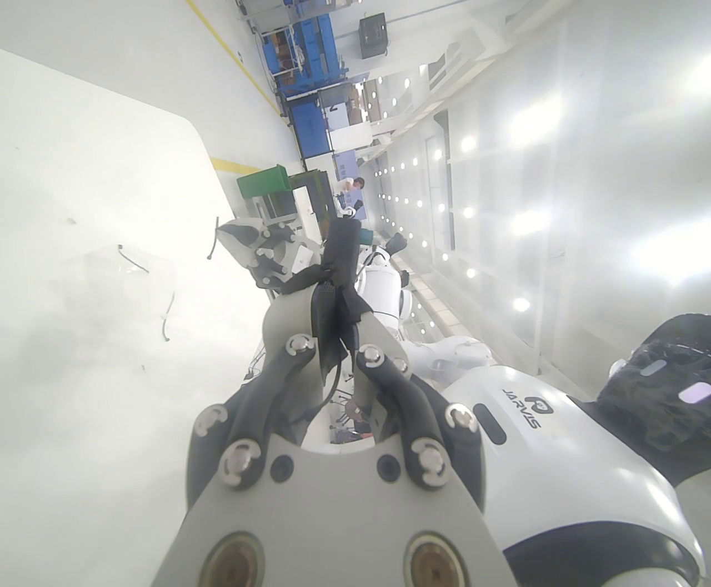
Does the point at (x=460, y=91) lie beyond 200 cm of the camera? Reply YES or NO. YES.
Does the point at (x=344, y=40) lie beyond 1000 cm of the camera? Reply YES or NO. NO.
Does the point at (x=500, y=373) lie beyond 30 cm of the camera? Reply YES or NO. YES.
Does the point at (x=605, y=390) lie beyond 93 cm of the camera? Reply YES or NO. NO.
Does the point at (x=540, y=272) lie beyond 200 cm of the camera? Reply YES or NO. YES.
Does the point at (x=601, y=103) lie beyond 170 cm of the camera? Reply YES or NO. YES.
